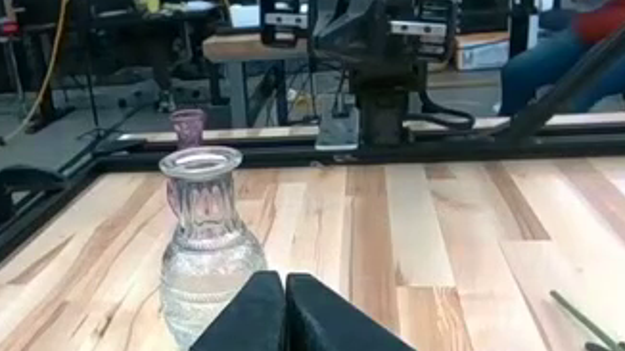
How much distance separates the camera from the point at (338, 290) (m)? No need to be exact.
0.48 meters
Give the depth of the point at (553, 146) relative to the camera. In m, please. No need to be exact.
0.75 meters
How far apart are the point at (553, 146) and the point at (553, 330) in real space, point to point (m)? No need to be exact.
0.37 meters
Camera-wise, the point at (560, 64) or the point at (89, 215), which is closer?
The point at (89, 215)
